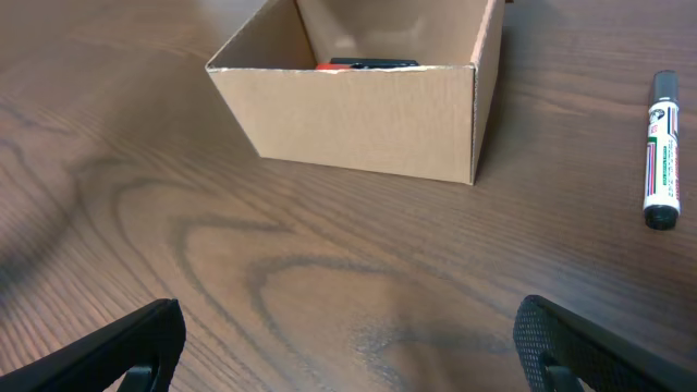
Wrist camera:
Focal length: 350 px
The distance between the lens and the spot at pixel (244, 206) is 30cm.
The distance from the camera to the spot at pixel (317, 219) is 27cm.
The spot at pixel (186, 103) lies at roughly 43cm from the camera.
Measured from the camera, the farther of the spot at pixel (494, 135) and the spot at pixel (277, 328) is the spot at pixel (494, 135).
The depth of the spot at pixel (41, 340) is 27cm.
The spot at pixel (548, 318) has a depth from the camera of 8cm.
